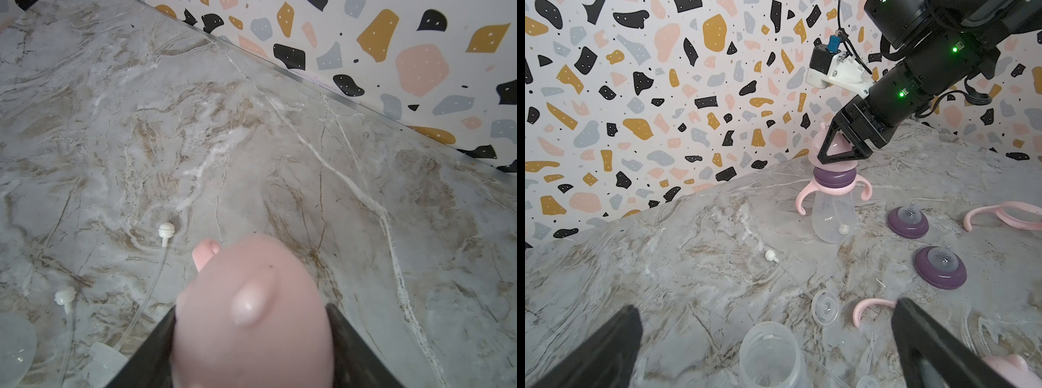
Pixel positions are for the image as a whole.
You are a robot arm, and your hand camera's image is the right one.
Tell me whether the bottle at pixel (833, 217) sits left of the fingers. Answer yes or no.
No
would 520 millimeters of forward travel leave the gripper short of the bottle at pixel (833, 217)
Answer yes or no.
No
